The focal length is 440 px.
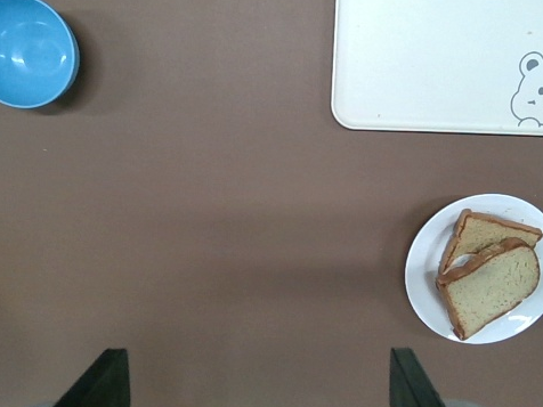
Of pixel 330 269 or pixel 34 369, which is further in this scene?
pixel 34 369

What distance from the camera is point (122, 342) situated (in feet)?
2.228

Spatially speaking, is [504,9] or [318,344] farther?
[318,344]

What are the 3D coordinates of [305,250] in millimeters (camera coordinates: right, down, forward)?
(49, 67, 638)

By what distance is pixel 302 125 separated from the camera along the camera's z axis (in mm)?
599

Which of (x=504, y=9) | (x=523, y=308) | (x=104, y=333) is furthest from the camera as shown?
(x=104, y=333)

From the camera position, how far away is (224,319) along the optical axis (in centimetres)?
66.6

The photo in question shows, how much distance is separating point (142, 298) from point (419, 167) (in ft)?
1.453

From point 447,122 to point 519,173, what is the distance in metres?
0.129

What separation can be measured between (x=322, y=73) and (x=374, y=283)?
30.9 centimetres

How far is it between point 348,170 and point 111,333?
16.86 inches

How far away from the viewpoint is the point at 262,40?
1.890 ft

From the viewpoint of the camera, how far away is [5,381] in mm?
701

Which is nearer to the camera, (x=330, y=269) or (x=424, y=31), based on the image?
(x=424, y=31)

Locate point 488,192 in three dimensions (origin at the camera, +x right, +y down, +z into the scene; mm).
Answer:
(307, -16, 611)

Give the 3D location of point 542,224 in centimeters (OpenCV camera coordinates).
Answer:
(36.9, 2.8, 58.5)

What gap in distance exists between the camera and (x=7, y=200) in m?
0.635

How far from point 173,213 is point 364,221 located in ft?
0.887

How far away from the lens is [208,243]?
640 mm

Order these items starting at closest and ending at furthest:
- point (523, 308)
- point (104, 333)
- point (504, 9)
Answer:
point (504, 9)
point (523, 308)
point (104, 333)

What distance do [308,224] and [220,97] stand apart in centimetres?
21.3

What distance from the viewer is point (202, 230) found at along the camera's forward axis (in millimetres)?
637

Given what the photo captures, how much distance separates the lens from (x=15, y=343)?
68.5 cm
